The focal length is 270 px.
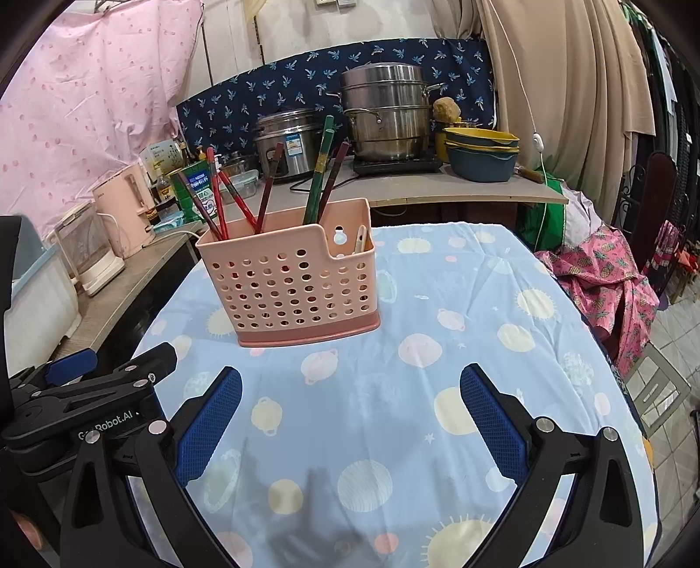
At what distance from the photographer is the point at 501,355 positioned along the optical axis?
0.860 ft

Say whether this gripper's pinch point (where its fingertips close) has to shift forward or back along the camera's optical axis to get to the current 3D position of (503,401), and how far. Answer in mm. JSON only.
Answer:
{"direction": "back", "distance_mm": 51}

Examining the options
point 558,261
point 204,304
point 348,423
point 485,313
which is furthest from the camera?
point 558,261

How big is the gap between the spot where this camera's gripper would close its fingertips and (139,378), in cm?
10.7

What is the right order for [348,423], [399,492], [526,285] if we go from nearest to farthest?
[399,492] → [348,423] → [526,285]

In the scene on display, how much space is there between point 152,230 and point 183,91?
0.877 m

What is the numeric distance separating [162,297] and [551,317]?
892mm

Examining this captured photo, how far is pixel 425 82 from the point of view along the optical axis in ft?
2.025

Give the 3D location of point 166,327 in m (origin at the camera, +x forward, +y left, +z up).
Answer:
(0.368, 0.305, -0.056)

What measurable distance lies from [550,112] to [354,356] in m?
1.225

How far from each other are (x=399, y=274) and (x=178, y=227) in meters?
0.657

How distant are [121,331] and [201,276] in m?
0.318

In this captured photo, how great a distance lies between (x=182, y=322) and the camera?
371 mm

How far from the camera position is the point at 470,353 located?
0.895ft

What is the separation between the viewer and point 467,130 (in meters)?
0.730

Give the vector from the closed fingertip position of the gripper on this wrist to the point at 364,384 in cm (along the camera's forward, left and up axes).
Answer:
(13.5, -1.2, -5.5)

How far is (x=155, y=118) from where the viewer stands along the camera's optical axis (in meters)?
0.762

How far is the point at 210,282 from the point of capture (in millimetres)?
455

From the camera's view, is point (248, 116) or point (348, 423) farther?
point (248, 116)

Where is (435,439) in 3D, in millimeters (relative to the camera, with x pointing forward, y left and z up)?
(207, -75, -130)

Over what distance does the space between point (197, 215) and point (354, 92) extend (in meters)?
0.592

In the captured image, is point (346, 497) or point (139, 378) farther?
point (346, 497)

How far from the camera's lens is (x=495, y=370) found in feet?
0.818

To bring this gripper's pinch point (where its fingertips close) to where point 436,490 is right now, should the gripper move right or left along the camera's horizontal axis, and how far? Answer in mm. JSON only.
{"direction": "right", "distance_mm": 68}

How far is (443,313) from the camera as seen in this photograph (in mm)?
329

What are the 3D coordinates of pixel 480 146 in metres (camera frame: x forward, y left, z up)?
(0.588, -0.343, 0.395)
